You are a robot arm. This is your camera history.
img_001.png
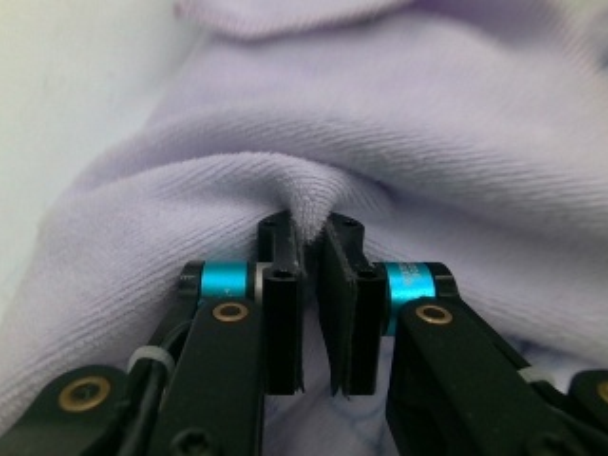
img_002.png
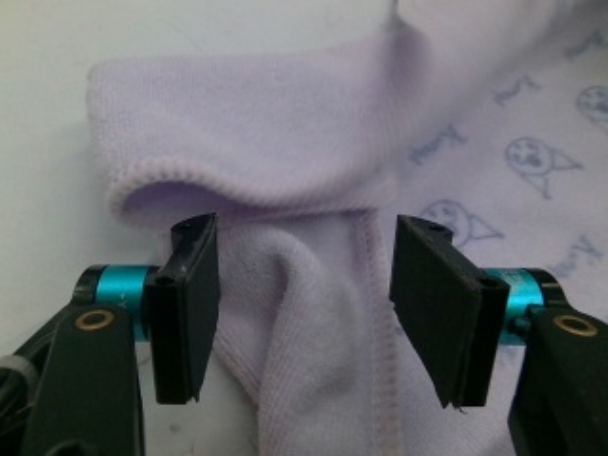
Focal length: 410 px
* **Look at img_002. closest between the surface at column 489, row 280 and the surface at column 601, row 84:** The surface at column 489, row 280
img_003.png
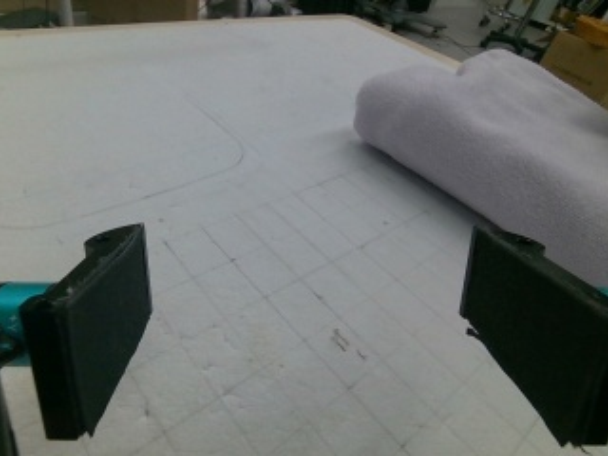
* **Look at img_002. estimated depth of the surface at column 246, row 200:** 10 cm
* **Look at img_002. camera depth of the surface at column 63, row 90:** 15 cm
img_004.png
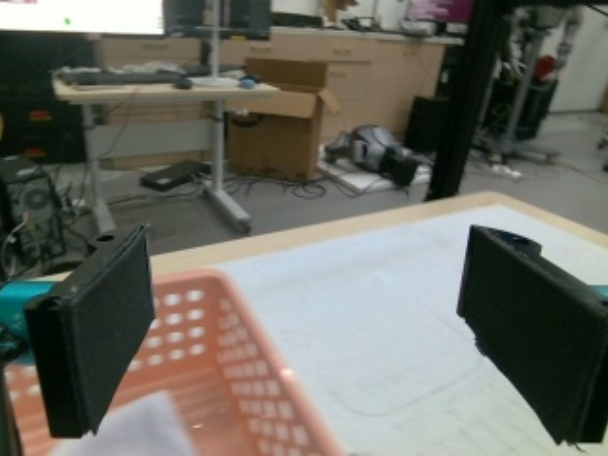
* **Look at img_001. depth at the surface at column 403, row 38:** 15 cm
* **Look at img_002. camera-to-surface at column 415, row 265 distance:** 9 cm
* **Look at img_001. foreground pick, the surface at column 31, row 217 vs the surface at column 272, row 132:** The surface at column 272, row 132
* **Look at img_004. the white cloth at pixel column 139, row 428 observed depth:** 23 cm
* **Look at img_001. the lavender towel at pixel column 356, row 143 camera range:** 10 cm
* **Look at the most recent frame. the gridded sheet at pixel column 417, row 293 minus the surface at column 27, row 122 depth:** -177 cm
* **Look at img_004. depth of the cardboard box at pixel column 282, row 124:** 234 cm
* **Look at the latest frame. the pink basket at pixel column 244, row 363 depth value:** 25 cm
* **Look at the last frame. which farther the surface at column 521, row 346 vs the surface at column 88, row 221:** The surface at column 88, row 221
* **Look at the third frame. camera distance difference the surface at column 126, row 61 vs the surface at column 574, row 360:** 24 cm
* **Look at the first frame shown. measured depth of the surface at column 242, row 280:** 8 cm
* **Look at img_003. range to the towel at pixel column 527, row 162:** 22 cm
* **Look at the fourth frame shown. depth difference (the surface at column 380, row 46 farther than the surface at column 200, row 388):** 270 cm
